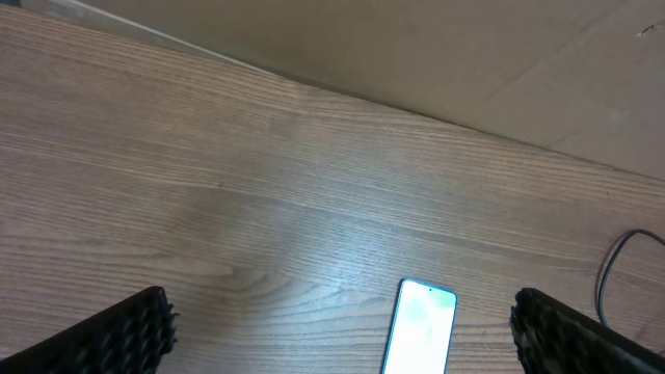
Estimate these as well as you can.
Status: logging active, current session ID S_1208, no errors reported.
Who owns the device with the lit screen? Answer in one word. Unknown
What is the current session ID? S_1208
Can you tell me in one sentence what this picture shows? Two black gripper fingers reach in from the lower corners over a brown wood-grain surface, where a phone with a bright screen lies near a dark cable.
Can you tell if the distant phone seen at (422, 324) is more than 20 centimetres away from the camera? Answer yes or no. Yes
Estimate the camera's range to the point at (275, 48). 40.3 centimetres
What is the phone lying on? The phone is lying on a brown wood-grain surface.
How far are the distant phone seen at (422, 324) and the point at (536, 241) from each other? 20.9 centimetres
